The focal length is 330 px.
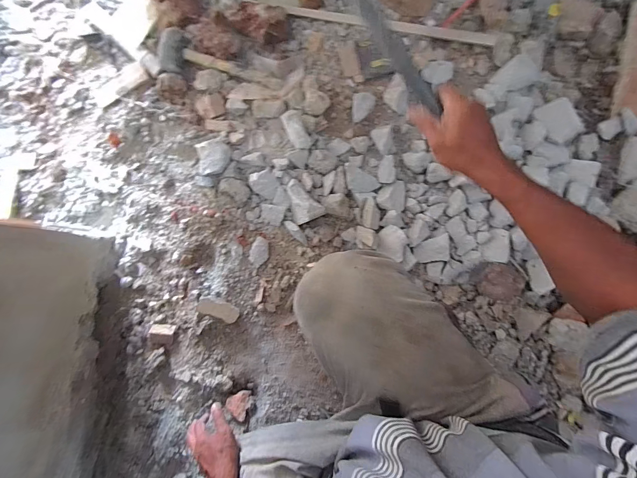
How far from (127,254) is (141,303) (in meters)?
0.12

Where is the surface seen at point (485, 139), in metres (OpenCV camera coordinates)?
(0.194, -0.116, 0.379)

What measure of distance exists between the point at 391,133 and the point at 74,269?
29.13 inches

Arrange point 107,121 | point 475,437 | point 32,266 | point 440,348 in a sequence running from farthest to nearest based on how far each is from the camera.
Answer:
point 107,121, point 32,266, point 440,348, point 475,437

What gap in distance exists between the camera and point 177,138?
2.636ft

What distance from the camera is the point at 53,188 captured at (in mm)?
826

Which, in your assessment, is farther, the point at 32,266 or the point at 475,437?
the point at 32,266

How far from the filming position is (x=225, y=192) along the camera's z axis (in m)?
0.76

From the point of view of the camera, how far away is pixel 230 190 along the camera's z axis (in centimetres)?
75.5

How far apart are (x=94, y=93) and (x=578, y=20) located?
114.1cm

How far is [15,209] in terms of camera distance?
0.83 meters

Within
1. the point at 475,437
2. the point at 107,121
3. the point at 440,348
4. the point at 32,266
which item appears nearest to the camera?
the point at 475,437

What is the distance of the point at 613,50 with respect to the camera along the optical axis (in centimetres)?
70.9

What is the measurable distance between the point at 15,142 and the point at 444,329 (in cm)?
113.3

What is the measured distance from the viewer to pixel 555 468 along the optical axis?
0.697 feet

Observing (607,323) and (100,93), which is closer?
(607,323)

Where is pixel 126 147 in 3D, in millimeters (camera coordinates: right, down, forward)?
(-480, -230, 814)

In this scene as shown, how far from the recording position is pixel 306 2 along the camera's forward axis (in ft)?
2.57

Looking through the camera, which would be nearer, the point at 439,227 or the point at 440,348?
the point at 440,348

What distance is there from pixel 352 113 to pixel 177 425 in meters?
0.83

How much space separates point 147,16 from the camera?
805 mm

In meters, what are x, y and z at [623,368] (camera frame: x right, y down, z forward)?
(0.241, 0.102, 0.257)

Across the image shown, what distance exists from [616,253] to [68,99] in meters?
1.14
